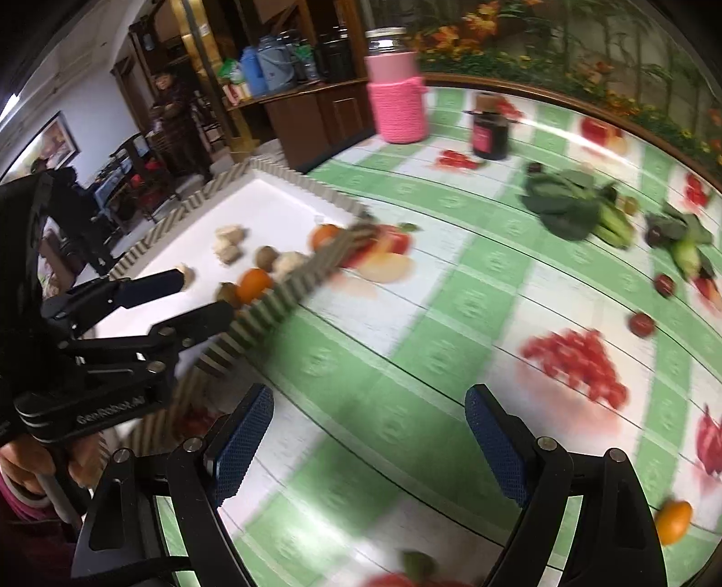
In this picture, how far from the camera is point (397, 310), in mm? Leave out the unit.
199
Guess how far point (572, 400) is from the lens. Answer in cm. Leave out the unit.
13.0
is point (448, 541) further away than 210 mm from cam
no
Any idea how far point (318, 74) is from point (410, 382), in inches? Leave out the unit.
60.5
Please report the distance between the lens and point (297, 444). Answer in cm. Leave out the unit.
15.1
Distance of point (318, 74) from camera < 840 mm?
no
